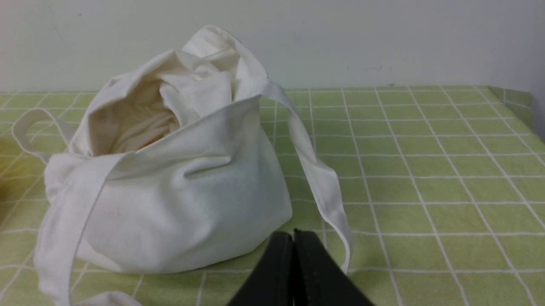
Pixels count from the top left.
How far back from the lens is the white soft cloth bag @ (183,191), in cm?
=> The distance from the camera to the white soft cloth bag @ (183,191) is 24.3 centimeters.
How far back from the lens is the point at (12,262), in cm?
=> The distance from the camera to the point at (12,262) is 30.9 centimeters.
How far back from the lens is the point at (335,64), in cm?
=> The distance from the camera to the point at (335,64) is 51.2 centimeters.
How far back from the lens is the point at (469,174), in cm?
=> The distance from the camera to the point at (469,174) is 38.0 centimeters.
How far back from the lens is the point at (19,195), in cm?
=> The distance from the camera to the point at (19,195) is 37.6 centimeters.
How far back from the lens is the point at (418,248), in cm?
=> The distance from the camera to the point at (418,248) is 30.2 centimeters.
